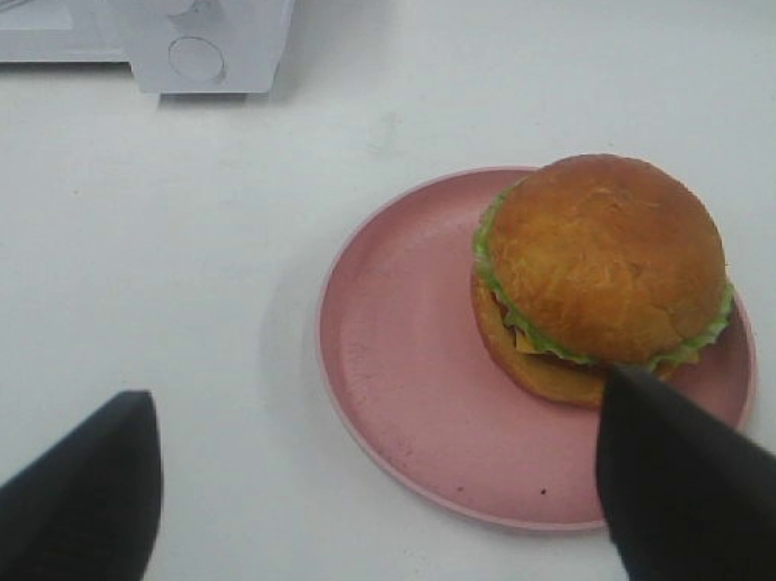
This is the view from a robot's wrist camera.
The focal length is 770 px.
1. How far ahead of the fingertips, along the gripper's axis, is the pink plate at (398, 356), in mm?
256 mm
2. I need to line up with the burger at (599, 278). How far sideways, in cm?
Right by 10.1 cm
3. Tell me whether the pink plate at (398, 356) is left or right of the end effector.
Right
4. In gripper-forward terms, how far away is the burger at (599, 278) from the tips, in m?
0.192 m
